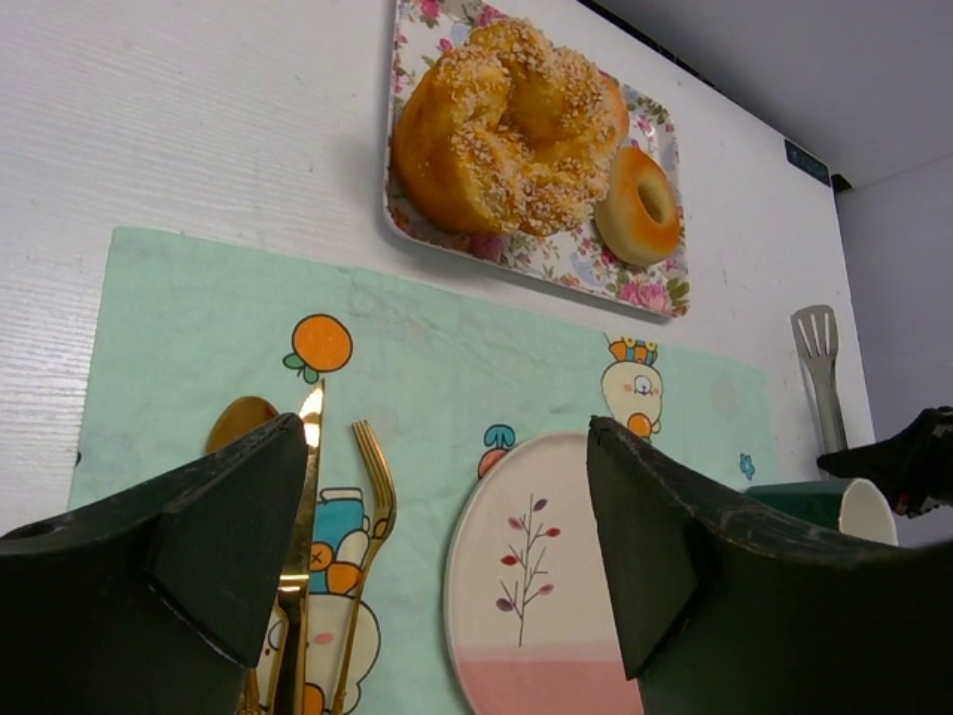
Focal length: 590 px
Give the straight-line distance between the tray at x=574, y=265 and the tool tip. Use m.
About 0.336 m.
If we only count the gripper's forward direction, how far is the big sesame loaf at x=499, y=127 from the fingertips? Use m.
About 0.248 m.
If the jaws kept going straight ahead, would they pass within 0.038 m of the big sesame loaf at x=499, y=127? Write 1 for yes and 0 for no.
0
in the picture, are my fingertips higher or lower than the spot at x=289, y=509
Higher.
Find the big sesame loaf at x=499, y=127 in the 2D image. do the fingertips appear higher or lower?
Lower.
